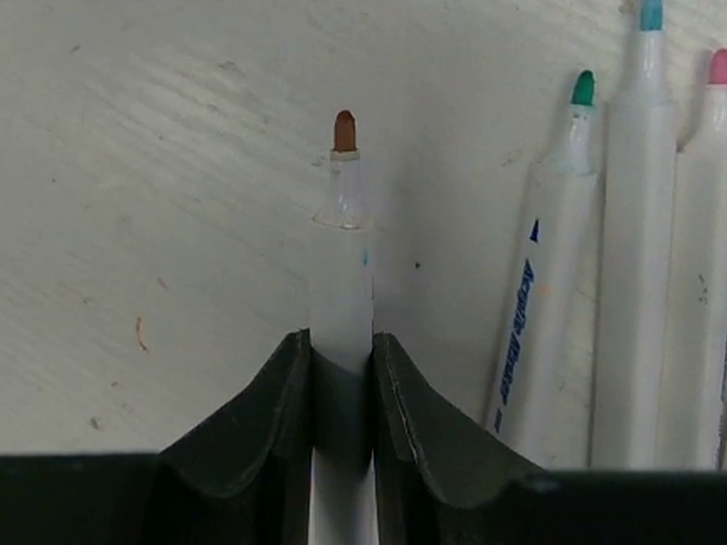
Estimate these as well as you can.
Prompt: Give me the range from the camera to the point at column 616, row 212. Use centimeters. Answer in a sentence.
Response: The distance between the lens and the point at column 616, row 212 is 13.6 cm.

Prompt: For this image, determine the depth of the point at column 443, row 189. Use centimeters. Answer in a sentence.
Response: The camera sees the point at column 443, row 189 at a depth of 14.5 cm.

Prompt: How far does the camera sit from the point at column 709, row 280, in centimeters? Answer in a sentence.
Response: Relative to the camera, the point at column 709, row 280 sits at a depth of 13.4 cm.

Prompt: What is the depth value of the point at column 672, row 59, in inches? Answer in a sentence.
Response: The point at column 672, row 59 sits 5.1 in from the camera.

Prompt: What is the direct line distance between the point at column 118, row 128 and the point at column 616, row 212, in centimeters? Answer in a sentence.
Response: From the point at column 118, row 128 to the point at column 616, row 212 it is 11.4 cm.

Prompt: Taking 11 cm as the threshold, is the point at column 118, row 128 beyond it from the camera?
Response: yes

